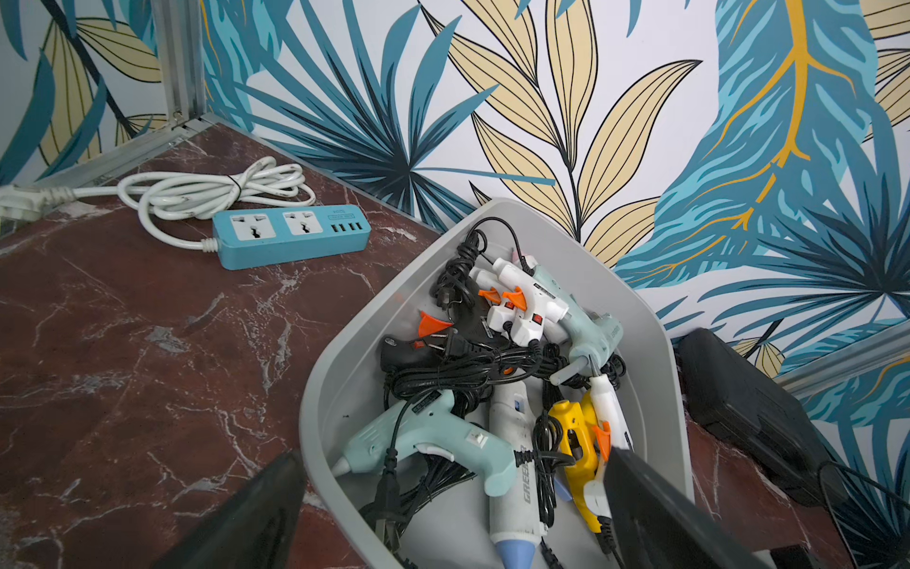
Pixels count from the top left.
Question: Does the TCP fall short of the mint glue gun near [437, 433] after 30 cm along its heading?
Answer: no

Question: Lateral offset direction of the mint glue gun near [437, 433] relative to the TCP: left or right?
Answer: left

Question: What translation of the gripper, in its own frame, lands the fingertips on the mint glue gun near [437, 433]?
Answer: left 1.3 cm, down 12.6 cm, forward 11.4 cm

